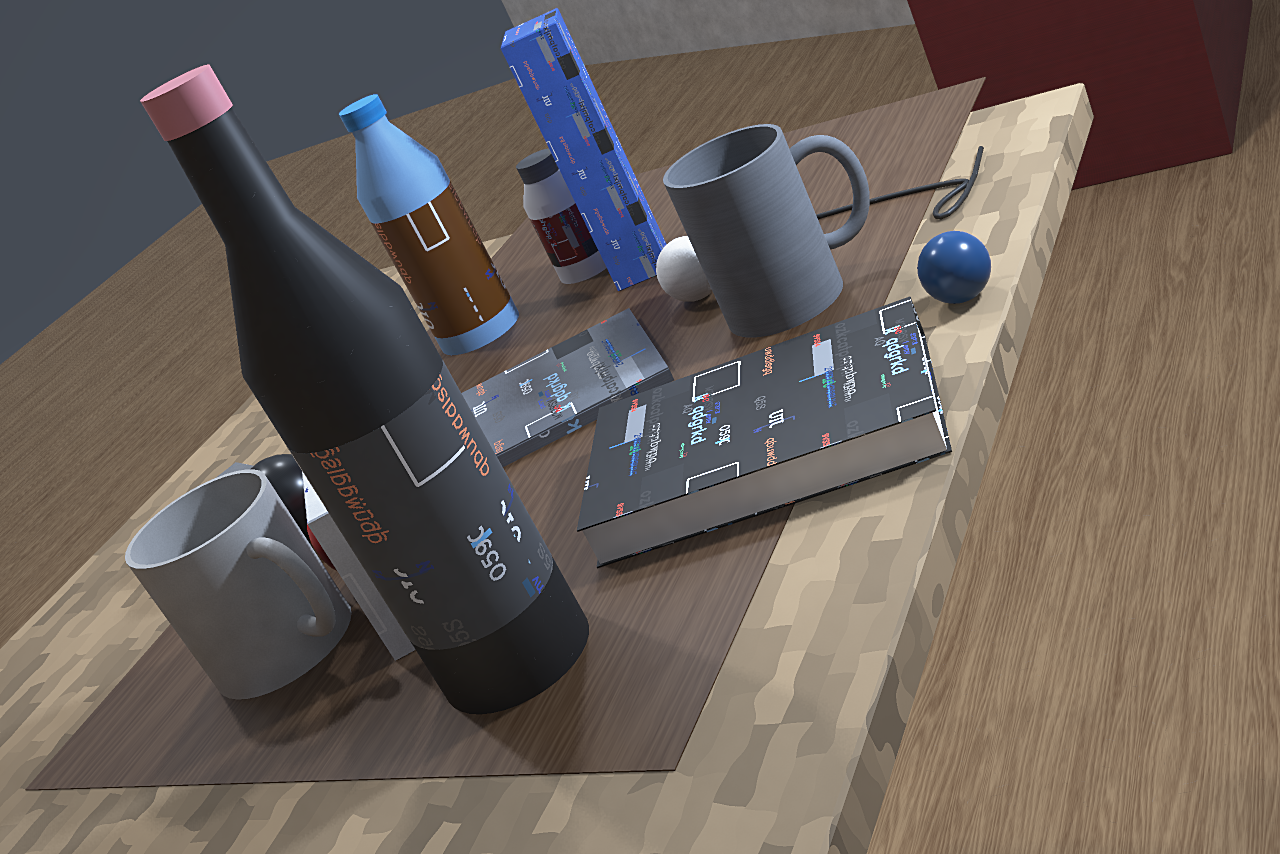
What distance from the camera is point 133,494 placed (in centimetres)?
382.1

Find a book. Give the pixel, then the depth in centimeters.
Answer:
(566, 386), 91.7 centimeters

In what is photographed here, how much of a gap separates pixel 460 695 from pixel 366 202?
462mm

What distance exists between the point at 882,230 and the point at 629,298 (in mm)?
187

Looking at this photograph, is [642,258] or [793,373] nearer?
[793,373]

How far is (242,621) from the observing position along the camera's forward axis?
0.749 meters

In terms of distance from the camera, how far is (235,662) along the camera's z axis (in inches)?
29.92

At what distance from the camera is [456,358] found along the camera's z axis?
3.497ft

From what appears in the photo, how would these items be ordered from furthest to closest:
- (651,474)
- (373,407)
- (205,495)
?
(205,495)
(651,474)
(373,407)

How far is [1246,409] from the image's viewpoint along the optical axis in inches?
84.08

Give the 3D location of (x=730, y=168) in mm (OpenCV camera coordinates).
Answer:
(56, -159, 901)

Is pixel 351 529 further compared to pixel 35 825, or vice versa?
pixel 35 825

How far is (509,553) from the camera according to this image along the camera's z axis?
2.111 ft

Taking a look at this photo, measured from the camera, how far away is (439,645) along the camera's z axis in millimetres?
651

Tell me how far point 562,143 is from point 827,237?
209mm

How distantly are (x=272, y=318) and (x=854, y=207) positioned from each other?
1.372 feet

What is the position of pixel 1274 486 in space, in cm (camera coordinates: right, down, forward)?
(85.2, 8.0, 196.8)

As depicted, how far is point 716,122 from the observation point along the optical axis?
4415 millimetres
